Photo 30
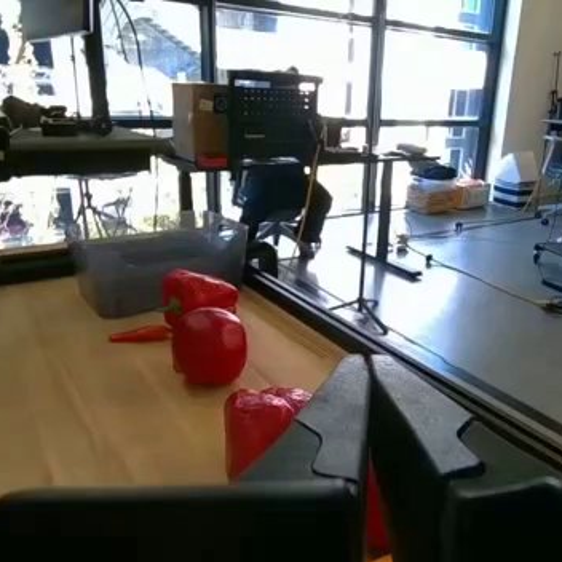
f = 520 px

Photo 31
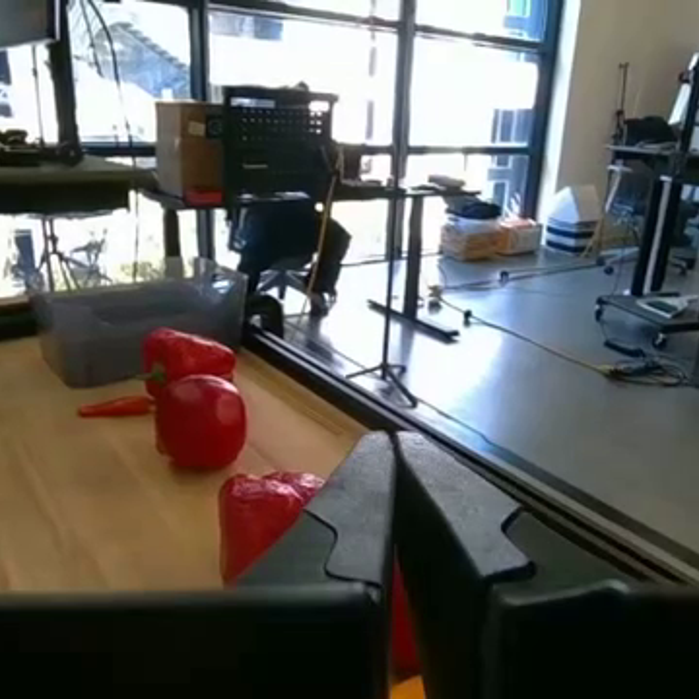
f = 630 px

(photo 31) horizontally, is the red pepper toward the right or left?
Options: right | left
left

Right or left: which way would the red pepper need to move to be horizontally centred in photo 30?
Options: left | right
right

